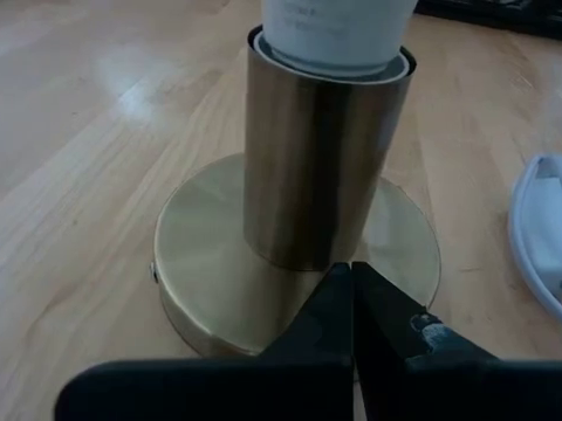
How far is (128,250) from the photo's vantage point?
0.464 feet

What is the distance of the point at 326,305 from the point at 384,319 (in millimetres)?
12

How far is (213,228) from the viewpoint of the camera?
125 millimetres

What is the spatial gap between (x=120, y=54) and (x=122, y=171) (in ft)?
0.432

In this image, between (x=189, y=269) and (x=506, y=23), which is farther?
(x=506, y=23)

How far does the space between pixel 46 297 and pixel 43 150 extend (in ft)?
0.278

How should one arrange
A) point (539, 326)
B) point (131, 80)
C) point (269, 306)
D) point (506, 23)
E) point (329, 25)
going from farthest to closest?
point (506, 23) → point (131, 80) → point (539, 326) → point (269, 306) → point (329, 25)

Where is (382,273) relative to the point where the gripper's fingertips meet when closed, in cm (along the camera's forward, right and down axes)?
(1.0, 1.2, 0.0)

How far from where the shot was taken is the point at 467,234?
0.162 meters

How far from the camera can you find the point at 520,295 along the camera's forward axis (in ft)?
0.455

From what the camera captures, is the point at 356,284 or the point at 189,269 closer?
the point at 356,284

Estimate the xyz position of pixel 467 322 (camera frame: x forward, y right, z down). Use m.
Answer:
(0.129, 0.066, 0.040)

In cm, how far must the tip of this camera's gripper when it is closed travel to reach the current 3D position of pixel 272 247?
2.4

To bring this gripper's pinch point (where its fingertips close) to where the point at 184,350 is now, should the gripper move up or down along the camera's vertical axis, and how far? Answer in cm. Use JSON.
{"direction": "down", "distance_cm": 2.2}

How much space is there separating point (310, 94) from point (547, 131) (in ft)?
0.811

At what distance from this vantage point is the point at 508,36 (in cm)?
40.8

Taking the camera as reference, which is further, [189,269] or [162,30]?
[162,30]

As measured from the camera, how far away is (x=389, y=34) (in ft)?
0.243

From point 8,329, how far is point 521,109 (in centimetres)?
31.9

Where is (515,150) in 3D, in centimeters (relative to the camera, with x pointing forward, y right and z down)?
(22.2, 14.6, -3.7)

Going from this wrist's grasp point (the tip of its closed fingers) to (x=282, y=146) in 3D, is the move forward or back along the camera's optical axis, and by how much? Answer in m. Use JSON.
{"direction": "back", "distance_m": 0.020}

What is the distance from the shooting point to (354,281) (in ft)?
0.293

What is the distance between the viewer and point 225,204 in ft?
0.437

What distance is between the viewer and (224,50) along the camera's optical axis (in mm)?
287

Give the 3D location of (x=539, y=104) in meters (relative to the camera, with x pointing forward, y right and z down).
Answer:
(0.278, 0.202, -0.083)

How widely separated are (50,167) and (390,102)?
153mm

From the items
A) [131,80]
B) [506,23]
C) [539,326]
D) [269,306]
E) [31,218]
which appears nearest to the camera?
[269,306]
